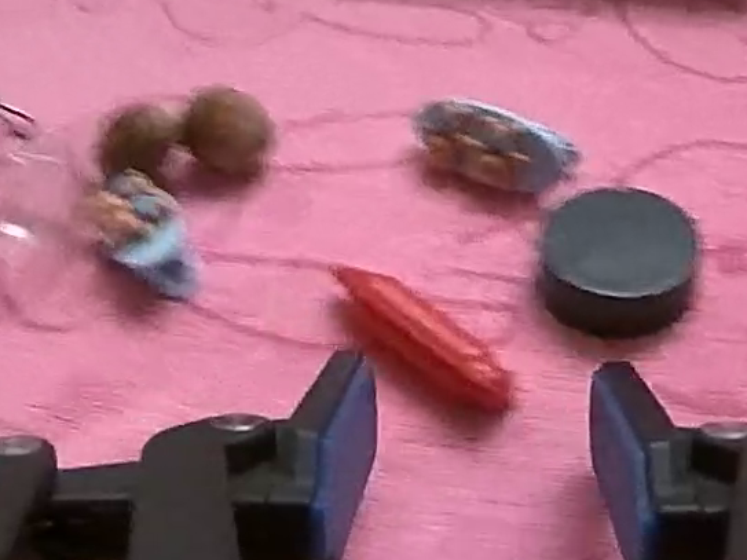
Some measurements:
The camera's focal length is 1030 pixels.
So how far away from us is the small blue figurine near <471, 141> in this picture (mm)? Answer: Around 231 millimeters.
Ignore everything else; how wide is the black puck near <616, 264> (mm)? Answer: About 31 millimeters across.
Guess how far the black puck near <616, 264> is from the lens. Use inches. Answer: Roughly 7.8 inches from the viewpoint.
